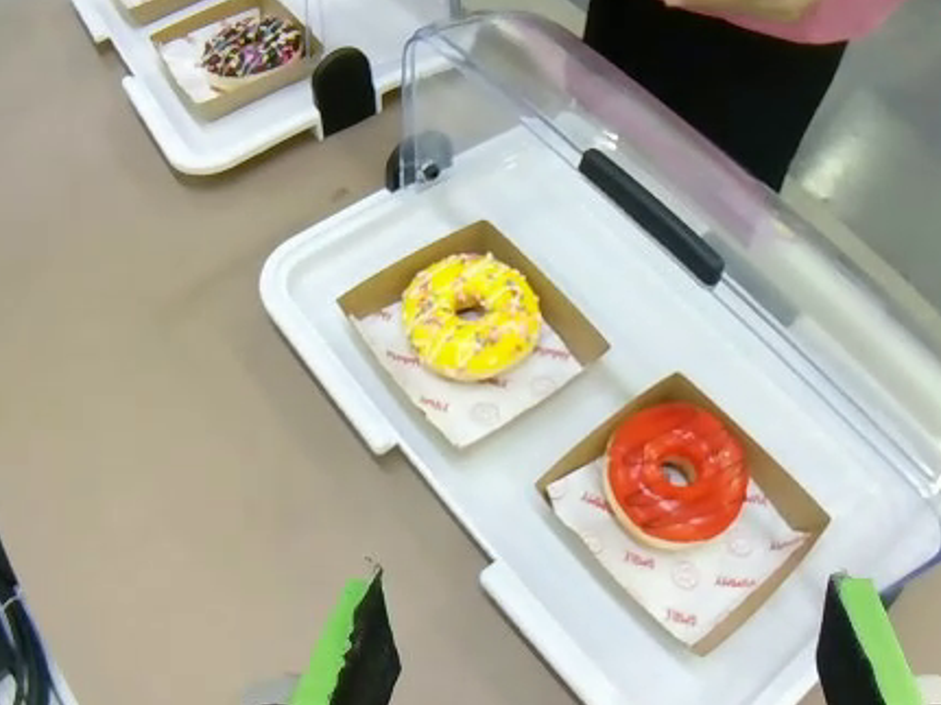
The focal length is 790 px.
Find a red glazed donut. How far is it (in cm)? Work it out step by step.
Pixel: (664, 437)
Edge pixels: (677, 402), (677, 548)
Span in pixels = 548 - 402 = 146 px
True span: about 9.4 cm
Depth = focal length * true span / span in pixels = 790 * 9.4 / 146 = 50.9 cm
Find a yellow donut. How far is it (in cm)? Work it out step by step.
Pixel: (470, 311)
Edge pixels: (413, 346), (530, 288)
Span in pixels = sqrt((530 - 413)^2 + (346 - 288)^2) = 131 px
True span: about 9.0 cm
Depth = focal length * true span / span in pixels = 790 * 9.0 / 131 = 54.3 cm
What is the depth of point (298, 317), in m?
0.509
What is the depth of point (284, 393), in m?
0.507
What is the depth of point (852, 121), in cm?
221.0
